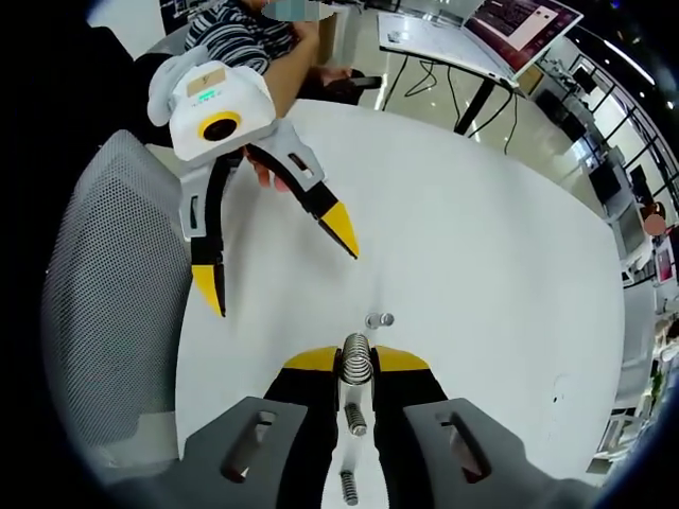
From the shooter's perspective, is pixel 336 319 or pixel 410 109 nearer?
pixel 336 319

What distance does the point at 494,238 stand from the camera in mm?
284

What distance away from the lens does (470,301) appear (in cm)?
24.6

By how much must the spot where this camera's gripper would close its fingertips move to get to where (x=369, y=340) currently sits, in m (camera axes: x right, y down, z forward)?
(0.019, 0.031, 0.095)

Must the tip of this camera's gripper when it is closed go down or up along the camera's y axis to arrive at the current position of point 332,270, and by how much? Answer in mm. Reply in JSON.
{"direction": "up", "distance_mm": 40}

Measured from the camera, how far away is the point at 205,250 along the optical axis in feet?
0.495

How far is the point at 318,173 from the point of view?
169mm

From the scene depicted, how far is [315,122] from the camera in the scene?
330mm

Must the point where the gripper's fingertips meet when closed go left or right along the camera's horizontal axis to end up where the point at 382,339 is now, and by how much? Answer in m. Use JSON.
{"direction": "right", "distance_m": 0.032}

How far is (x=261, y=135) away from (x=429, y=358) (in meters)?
0.267

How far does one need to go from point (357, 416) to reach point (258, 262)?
192mm

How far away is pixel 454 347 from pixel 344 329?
0.433 ft

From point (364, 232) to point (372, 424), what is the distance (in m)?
0.221

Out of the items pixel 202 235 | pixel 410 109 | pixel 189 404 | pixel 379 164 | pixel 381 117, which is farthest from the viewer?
pixel 410 109

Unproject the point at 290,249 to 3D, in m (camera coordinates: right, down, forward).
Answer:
(-0.065, -0.002, 0.248)

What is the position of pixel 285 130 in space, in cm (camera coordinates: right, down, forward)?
(-5.0, -9.7, 15.8)

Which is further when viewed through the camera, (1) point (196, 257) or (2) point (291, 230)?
(2) point (291, 230)

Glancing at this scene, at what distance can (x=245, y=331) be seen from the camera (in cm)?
21.1

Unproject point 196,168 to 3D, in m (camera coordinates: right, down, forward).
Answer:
(-0.119, -0.065, 0.139)

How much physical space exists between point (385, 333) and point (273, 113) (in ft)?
0.735

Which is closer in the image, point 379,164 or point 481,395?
point 481,395

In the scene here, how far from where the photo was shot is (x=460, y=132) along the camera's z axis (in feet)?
1.888

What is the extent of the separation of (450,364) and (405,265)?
13.0 centimetres

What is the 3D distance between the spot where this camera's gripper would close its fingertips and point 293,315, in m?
0.115

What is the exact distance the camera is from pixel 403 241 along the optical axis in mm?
265

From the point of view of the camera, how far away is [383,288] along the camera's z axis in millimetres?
242

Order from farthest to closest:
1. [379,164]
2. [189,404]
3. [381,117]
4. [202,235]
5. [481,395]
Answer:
[381,117] > [379,164] > [481,395] > [189,404] > [202,235]
